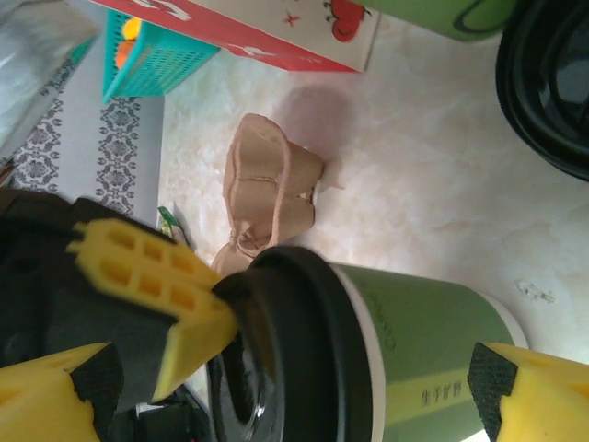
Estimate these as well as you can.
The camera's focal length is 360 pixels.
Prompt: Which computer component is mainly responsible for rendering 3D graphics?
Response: The graphics card (GPU)

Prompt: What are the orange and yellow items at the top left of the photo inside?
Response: They are in a teal basket with holes in its sides.

Prompt: camera to the cup seen at <428, 354> distance pls
Answer in meters.
Response: 0.117m

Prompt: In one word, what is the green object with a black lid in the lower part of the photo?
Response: Cup

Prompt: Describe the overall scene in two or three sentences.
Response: A close-up view shows a green cup with a black lid lying on its side on a pale, marbled surface, with yellow and black gripper parts around it. A piece of brown molded cardboard sits nearby, and a red and white box and a teal basket are near the top. Patterned grey and white material is visible on the left.

Prompt: What's the distance to the spot at <406, 113> from the camera position (meters)?
Response: 0.223m

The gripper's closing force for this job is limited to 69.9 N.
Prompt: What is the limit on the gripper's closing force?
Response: 69.9 N

Prompt: Is it more than 0.08m from the camera to the spot at <560, 58>?
Response: yep

Prompt: depth from camera for the spot at <304, 352>
Answer in meters.
Response: 0.097m

